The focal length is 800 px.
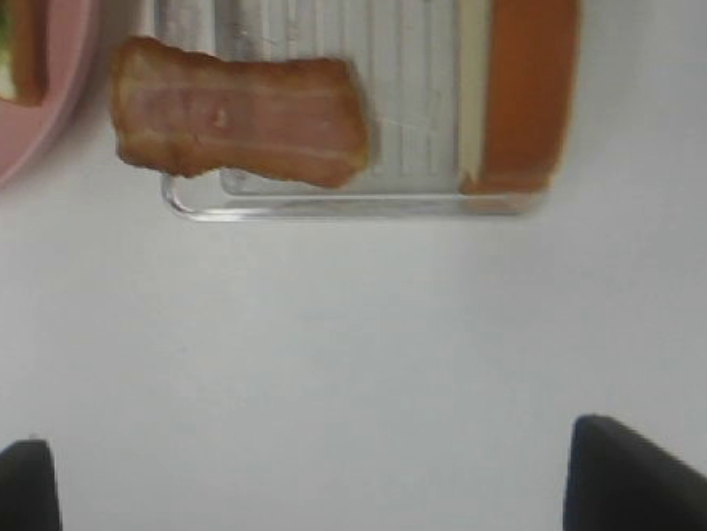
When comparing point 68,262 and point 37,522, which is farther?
point 68,262

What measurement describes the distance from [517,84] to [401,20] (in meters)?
0.132

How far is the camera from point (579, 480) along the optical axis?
11.7cm

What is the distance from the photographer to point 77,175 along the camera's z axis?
1.100 ft

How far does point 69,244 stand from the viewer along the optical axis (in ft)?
1.110

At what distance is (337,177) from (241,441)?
121mm

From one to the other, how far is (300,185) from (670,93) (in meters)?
0.142

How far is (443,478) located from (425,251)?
93 millimetres

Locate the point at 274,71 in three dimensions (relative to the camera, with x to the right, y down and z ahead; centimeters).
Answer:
(-3.0, -7.3, 30.3)

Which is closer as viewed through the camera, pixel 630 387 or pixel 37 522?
pixel 37 522

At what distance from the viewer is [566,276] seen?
317 mm

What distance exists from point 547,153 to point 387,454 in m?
0.159

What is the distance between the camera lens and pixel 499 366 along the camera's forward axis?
323mm

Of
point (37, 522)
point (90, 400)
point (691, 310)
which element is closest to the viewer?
point (37, 522)

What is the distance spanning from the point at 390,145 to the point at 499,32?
12.9cm

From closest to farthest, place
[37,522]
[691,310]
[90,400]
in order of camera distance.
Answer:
[37,522] < [691,310] < [90,400]

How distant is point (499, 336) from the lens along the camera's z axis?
1.055ft

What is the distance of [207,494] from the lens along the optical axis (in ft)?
1.119

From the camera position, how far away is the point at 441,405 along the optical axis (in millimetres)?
326

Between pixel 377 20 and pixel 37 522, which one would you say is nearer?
pixel 37 522

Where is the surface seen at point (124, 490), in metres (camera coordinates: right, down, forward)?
(-0.100, 0.098, 0.345)

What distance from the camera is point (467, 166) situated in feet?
0.920

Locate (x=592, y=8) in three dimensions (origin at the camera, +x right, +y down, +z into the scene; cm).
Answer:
(8.8, -9.5, 30.8)
